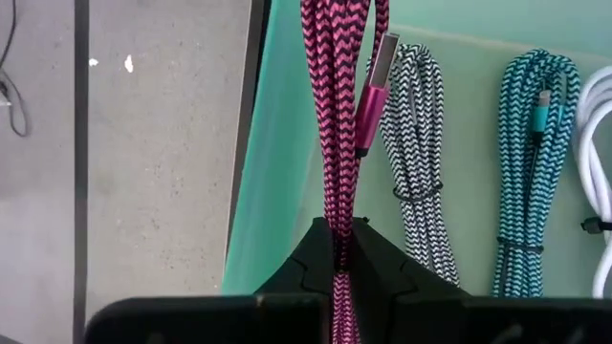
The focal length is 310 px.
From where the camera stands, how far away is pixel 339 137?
0.086 m

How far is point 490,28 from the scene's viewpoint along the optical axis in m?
0.138

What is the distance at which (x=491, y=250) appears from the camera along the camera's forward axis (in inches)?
5.94

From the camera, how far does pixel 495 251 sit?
0.492ft

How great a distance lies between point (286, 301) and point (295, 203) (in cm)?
13.6

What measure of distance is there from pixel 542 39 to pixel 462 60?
0.107 feet

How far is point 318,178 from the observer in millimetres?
168

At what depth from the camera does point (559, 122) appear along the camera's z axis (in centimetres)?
13.0

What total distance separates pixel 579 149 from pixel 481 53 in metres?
0.059

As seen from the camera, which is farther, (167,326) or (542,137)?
(542,137)

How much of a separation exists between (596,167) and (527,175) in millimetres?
25

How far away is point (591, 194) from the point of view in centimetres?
13.1

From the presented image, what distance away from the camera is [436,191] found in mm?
150

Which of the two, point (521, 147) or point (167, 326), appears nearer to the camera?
point (167, 326)

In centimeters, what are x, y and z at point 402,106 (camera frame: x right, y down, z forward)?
(4.4, -3.2, 14.5)

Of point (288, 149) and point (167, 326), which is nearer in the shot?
point (167, 326)

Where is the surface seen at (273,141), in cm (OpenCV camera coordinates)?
(-1.8, -1.7, 15.5)
